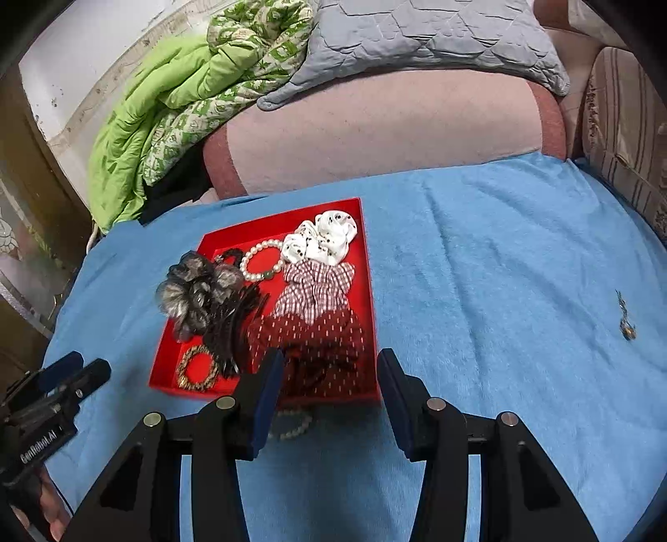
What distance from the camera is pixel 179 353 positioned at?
26.4 cm

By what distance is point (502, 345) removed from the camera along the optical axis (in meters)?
0.18

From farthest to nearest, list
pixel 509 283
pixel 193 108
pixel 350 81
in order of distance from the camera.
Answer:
pixel 193 108, pixel 350 81, pixel 509 283

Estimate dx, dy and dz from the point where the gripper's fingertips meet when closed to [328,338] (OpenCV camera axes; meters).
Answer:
(-0.002, 0.002, 0.063)

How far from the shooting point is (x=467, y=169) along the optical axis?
0.36 m

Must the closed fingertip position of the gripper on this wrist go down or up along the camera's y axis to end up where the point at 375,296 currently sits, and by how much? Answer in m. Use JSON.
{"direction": "up", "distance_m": 0.028}

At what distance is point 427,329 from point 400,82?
41.3 cm

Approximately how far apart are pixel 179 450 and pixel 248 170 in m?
0.49

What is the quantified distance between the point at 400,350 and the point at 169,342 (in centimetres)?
25.2

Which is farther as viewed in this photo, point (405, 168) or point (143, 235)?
point (143, 235)

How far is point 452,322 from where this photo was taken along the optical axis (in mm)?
212

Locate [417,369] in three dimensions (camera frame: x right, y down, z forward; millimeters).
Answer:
(74, 68, 197)

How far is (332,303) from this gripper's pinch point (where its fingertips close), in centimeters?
9.6

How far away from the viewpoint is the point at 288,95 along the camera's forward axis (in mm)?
354

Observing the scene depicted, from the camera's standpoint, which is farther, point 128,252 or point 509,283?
point 128,252

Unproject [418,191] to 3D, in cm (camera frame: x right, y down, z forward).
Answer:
(13.2, -14.3, 34.4)

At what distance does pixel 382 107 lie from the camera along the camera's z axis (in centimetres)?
35.0

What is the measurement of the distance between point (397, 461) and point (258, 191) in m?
0.50

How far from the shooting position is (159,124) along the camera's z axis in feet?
1.41

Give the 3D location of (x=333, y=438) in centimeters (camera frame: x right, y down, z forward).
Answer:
(0.3, 11.9, 17.8)

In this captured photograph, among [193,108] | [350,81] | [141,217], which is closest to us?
[350,81]

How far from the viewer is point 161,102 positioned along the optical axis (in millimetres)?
398

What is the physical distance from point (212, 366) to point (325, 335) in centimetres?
13.3

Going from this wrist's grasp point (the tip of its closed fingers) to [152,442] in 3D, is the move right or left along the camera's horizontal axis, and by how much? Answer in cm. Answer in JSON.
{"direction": "left", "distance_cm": 5.4}

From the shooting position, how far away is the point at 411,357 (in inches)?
8.08

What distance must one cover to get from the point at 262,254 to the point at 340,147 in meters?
0.24

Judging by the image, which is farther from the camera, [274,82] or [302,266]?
[274,82]
